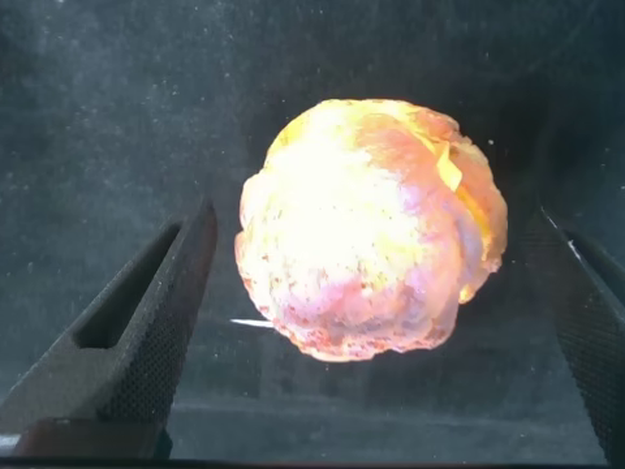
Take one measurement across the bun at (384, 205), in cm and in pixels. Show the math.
Real size ≈ 7.1 cm
Opposite edges: (289, 338), (449, 117)
Size in pixels = sqrt((449 - 289)^2 + (338 - 117)^2) = 273 px
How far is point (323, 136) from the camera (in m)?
0.103
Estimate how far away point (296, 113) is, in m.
0.126
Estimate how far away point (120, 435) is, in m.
0.063
